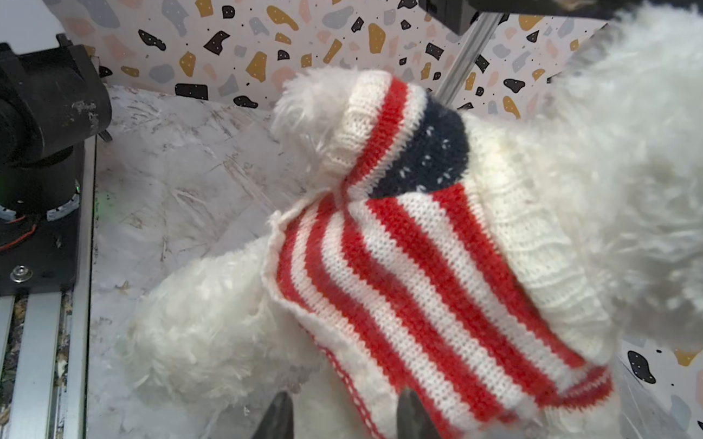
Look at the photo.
If I'm looking through this camera, how far away is pixel x=344, y=8 (cm)? A rough figure will do.
68
From the camera's point of view, which is nearer: pixel x=323, y=47 or the sleeve at pixel x=369, y=121?
sleeve at pixel x=369, y=121
Depth-wise, pixel x=306, y=198 or pixel x=5, y=411: which comes first?
pixel x=306, y=198
what's the real distance pixel x=67, y=81 to the sleeve at pixel x=369, y=121
In cm, please. A rough figure will do.
29
If I'm looking through this camera, how far away is pixel x=67, y=81 (cm)? A rough figure will do.
28
Tell me the distance between pixel x=306, y=198 and pixel x=116, y=77. In cm, please. A rough figure will do.
60
